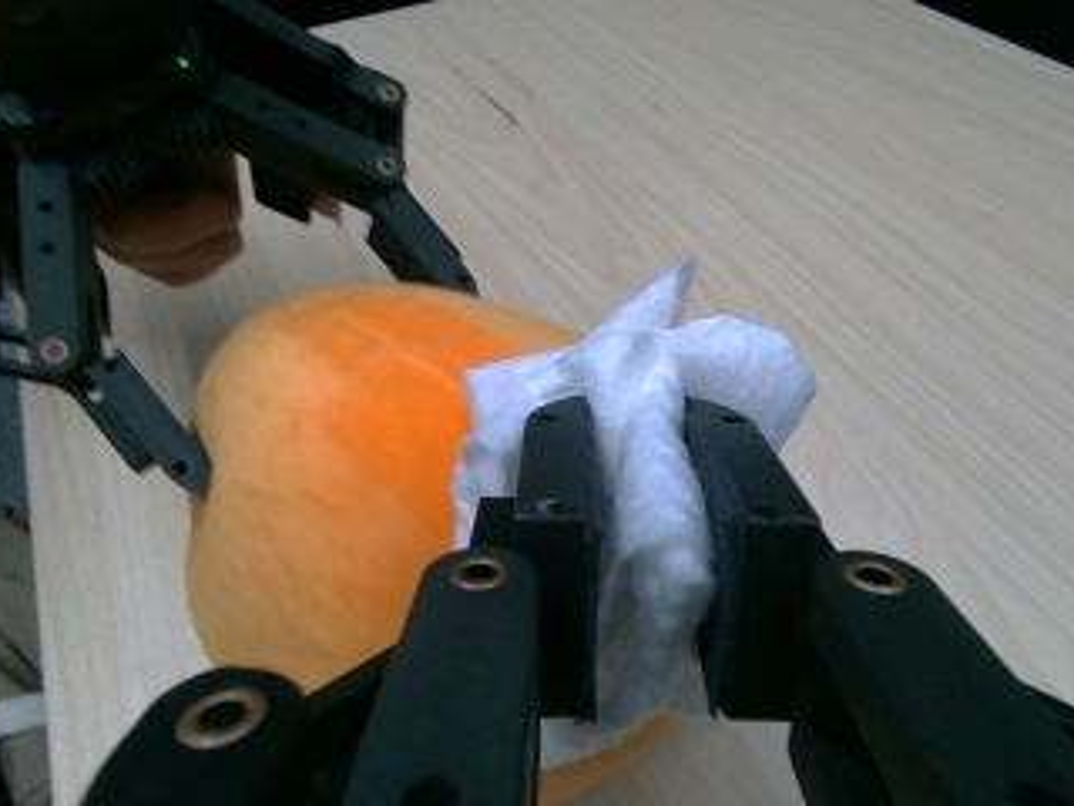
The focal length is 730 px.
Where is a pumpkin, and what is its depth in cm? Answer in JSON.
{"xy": [330, 408], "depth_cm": 13.0}
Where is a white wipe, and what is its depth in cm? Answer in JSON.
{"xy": [719, 361], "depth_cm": 11.6}
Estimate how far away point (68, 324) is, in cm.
15.5
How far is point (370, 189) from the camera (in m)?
0.190
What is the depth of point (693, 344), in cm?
11.5
